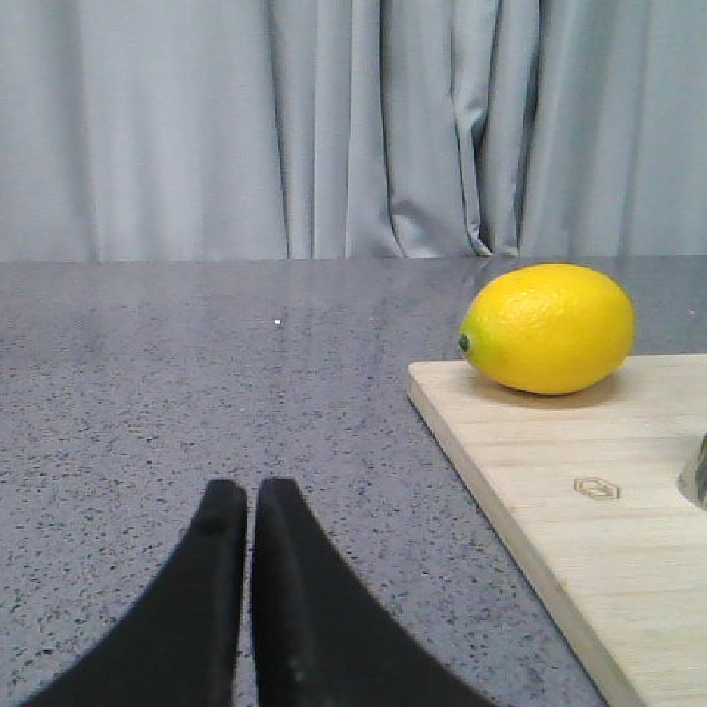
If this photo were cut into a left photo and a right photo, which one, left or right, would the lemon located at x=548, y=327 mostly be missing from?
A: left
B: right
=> A
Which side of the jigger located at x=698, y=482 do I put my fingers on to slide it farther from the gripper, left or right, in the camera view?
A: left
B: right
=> A
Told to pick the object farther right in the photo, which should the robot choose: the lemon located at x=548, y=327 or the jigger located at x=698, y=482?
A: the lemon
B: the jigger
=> B
